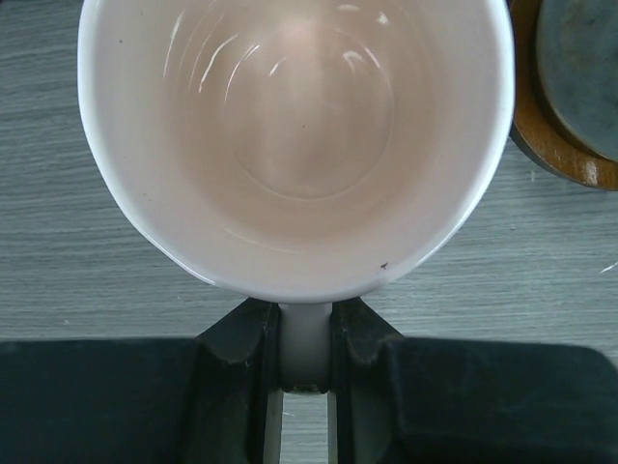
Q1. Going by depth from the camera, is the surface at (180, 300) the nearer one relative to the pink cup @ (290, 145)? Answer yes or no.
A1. No

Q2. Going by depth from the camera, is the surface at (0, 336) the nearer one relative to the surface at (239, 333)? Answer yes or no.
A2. No

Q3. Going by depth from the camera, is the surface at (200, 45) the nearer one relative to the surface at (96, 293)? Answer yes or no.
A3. Yes

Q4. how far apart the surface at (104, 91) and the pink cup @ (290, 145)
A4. Roughly 2.4 in

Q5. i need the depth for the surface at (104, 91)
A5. Roughly 3.4 in

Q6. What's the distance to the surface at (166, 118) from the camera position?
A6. Roughly 4.2 in

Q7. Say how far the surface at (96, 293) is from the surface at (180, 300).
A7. Roughly 1.9 in

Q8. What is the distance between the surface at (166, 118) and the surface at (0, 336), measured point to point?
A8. Roughly 7.9 in

